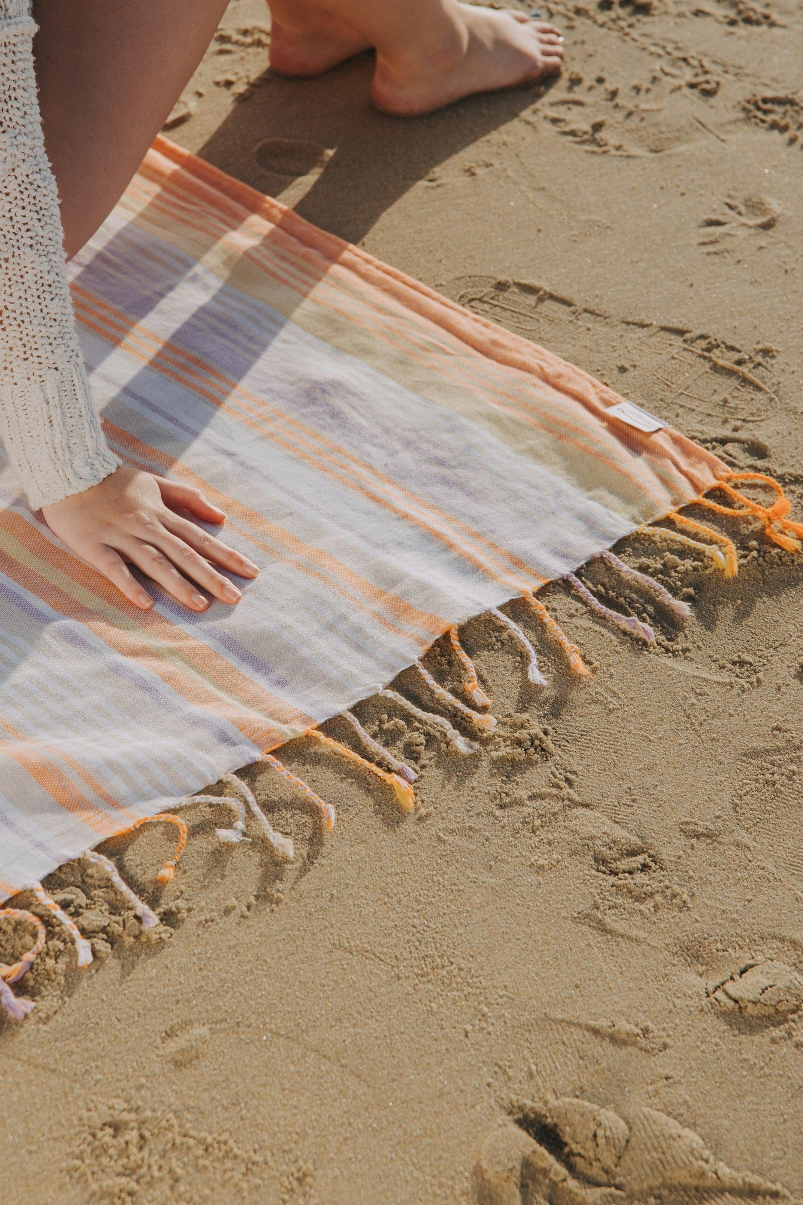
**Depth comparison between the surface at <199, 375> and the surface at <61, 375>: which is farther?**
Between the surface at <61, 375> and the surface at <199, 375>, the one that lies farther from the camera is the surface at <199, 375>.

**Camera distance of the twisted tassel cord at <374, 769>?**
The twisted tassel cord at <374, 769> sits 37.5 in from the camera.

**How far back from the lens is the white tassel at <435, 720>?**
The white tassel at <435, 720> has a depth from the camera of 38.8 in.

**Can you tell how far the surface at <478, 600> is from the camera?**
Measured from the camera, the surface at <478, 600> is 41.3 in away.

